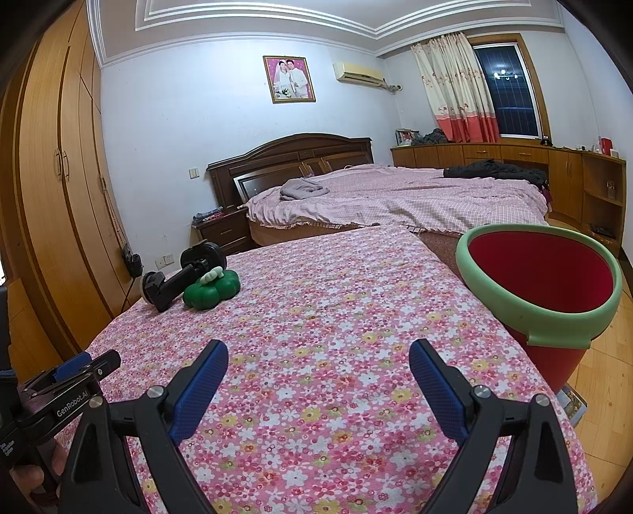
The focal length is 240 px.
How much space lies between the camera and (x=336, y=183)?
194.6 centimetres

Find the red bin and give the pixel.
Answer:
(542,277)

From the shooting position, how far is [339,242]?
44.6cm

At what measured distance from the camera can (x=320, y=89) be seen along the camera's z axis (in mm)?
2323

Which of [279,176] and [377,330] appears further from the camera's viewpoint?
[279,176]

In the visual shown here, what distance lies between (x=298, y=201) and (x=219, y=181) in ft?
3.26

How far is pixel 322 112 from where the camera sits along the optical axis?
7.957 feet

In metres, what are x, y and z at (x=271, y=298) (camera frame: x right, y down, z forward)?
(-0.059, 0.030, 0.304)

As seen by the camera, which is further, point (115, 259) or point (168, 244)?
point (168, 244)

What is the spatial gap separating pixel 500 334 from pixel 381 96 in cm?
395.0

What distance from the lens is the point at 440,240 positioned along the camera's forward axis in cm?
67.1

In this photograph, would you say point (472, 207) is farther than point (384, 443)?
Yes

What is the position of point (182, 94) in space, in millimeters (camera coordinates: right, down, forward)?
(-1278, -1707, 1555)

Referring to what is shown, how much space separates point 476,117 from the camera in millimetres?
2043

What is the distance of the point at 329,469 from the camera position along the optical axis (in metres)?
0.10

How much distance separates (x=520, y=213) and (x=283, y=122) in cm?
242.6

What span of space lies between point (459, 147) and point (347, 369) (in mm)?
3238

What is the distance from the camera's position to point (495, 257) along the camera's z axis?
309mm
